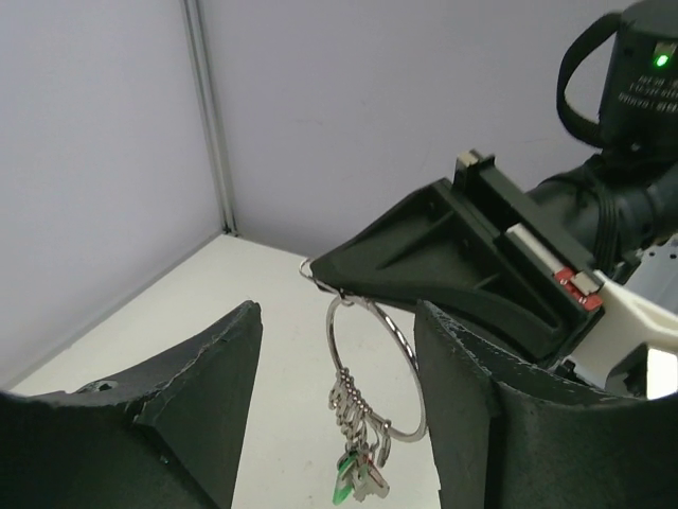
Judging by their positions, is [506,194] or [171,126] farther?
[171,126]

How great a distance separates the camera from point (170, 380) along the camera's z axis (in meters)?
0.08

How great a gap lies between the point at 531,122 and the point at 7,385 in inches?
34.92

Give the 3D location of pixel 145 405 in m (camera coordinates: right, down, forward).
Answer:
(-0.029, 0.022, 0.061)

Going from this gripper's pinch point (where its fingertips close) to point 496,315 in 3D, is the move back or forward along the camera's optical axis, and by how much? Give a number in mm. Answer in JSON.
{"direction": "forward", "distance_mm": 38}

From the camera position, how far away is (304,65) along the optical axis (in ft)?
2.38

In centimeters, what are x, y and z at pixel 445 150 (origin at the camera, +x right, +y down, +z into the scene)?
(17.6, -18.1, 69.0)

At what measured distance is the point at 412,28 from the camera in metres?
0.61

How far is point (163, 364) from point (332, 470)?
49.6cm

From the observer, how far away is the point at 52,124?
614mm

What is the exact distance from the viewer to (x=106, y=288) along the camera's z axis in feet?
2.53

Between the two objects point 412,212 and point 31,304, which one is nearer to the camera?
point 412,212

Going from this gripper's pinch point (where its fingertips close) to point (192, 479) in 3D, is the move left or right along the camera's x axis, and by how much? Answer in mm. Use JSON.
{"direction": "left", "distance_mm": 29}

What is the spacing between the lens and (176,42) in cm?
77.5

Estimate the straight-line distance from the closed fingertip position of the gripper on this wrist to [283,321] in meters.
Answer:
0.60

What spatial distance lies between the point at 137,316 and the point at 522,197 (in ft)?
2.40

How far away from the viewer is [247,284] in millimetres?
824

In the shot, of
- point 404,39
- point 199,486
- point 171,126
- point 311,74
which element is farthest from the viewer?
point 171,126

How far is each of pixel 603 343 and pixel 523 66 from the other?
1.718 ft

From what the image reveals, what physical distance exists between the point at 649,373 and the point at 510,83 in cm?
54.6

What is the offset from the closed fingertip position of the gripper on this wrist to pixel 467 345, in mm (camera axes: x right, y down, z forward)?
(31, 3, -49)

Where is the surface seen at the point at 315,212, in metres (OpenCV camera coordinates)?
(-0.052, -0.099, 0.892)

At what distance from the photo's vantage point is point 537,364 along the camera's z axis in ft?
0.62

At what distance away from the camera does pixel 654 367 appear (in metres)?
0.15

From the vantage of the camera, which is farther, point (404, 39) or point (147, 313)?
point (147, 313)

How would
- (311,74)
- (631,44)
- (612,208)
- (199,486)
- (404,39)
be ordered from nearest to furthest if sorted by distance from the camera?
(199,486) → (631,44) → (612,208) → (404,39) → (311,74)

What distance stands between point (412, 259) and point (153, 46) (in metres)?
0.74
